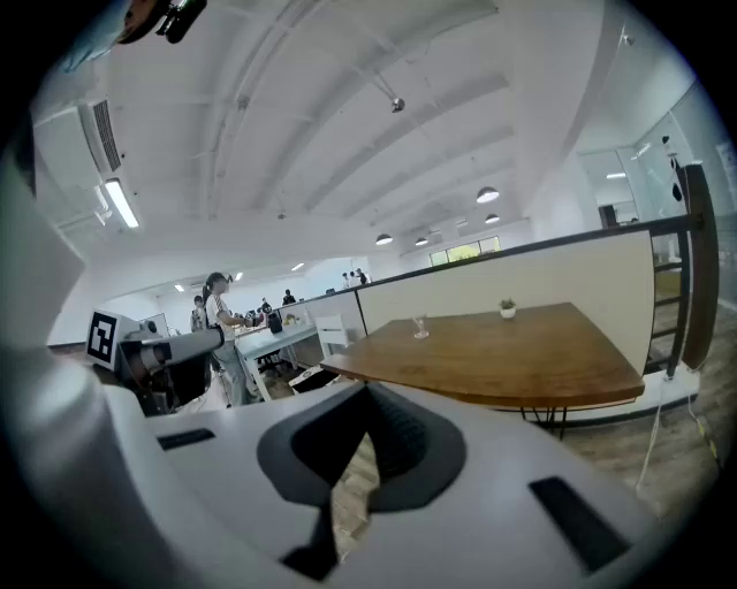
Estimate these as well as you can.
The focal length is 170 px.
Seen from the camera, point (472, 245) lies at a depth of 5.33m.
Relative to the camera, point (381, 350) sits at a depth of 0.71m.
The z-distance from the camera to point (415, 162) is 3.56m.
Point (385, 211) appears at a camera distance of 5.50m.
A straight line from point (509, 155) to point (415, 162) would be 2.50m long.
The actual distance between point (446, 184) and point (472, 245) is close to 2.22m.
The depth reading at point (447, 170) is 3.79m.
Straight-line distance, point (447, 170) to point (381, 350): 5.04m.
